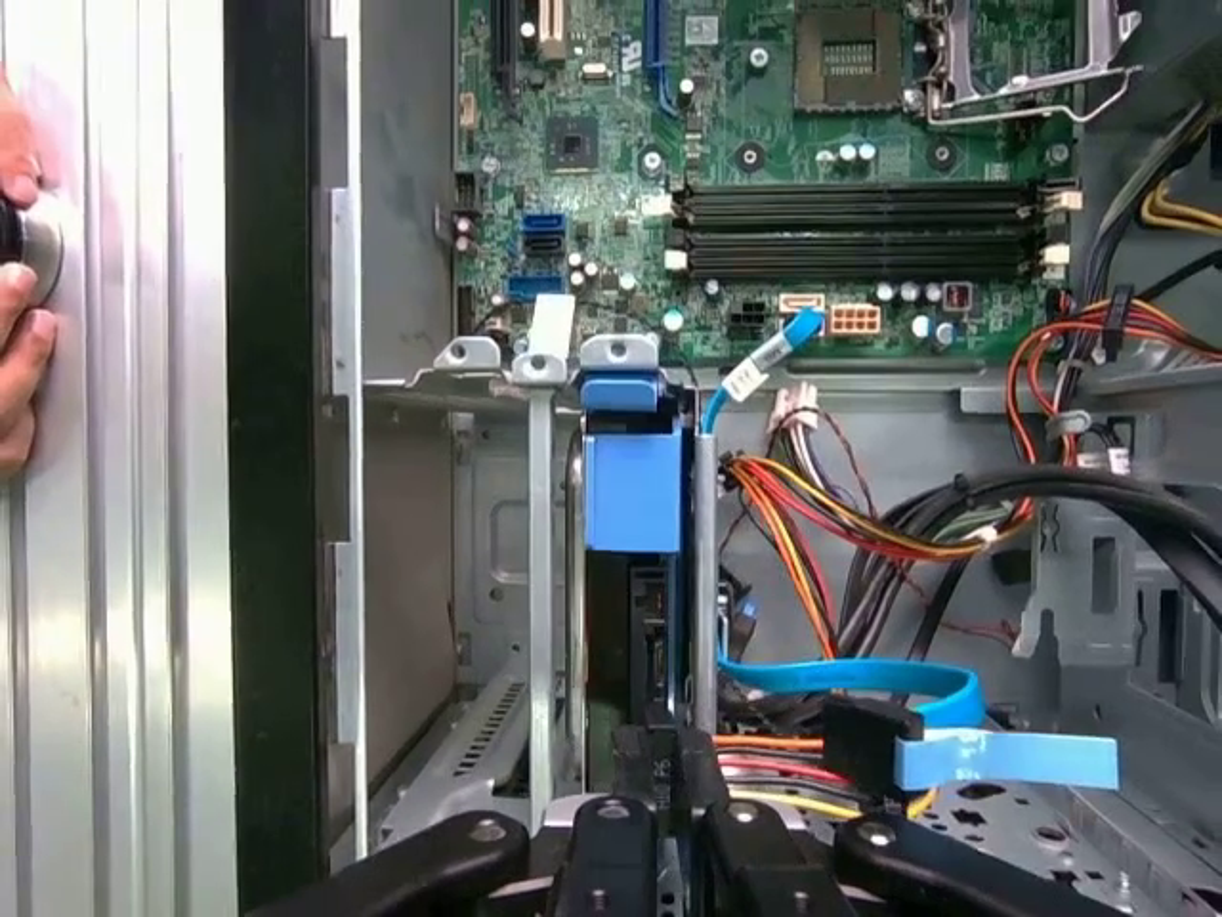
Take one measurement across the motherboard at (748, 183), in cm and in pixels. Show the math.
Physical span ≈ 23.9 cm
Endpoints: (457, 183), (1070, 183)
Span in the image = 1070 − 457 = 613 px
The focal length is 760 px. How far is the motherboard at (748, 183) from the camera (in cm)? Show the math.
Distance from the camera = focal length × physical span / span in the image = 760 × 23.9 / 613 = 29.6 cm
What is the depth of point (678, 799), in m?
0.127
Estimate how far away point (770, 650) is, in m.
0.324
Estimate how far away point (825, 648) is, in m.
0.251
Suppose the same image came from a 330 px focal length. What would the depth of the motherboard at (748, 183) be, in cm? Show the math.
Distance from the camera = focal length × physical span / span in the image = 330 × 23.9 / 613 = 12.9 cm
